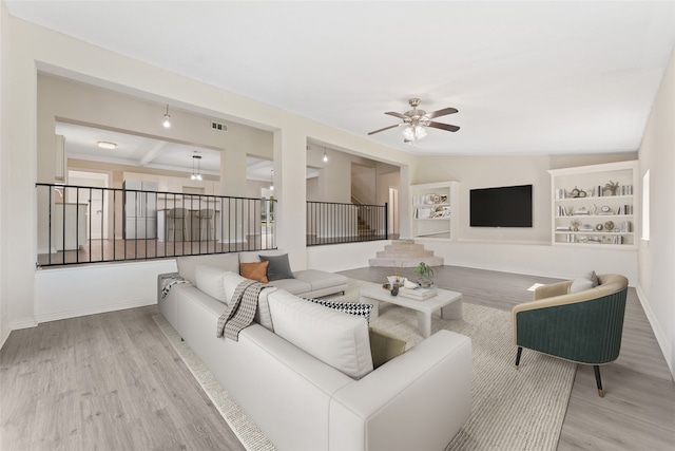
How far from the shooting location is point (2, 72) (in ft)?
9.23

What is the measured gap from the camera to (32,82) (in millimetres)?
3098

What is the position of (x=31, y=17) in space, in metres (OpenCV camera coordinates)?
(-3.16, -2.14, 2.96)

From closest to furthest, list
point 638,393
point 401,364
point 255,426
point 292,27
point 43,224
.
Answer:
point 401,364 < point 255,426 < point 638,393 < point 292,27 < point 43,224

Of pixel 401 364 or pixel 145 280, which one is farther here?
pixel 145 280

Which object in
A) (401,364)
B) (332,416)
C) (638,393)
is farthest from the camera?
(638,393)

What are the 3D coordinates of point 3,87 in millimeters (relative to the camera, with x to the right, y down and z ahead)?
(-3264, -1351, 2814)

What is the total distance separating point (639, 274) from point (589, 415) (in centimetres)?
479

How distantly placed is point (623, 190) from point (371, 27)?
5.86 meters

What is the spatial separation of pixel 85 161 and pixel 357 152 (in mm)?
8545

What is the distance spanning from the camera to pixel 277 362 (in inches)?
55.3

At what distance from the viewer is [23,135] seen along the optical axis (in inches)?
119

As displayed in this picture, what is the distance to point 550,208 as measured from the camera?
6.54 meters

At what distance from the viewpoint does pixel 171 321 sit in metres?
3.08

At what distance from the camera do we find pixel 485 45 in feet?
9.55

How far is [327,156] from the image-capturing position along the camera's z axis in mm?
9125

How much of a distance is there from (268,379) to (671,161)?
12.4ft

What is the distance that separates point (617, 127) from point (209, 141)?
781 cm

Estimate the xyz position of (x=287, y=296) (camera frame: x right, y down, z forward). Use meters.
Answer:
(-0.30, 0.43, 1.74)

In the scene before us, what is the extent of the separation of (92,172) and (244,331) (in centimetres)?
1115

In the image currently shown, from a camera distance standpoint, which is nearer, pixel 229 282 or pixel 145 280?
pixel 229 282

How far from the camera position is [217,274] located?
95.3 inches

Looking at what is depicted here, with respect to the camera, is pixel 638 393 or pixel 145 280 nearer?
pixel 638 393
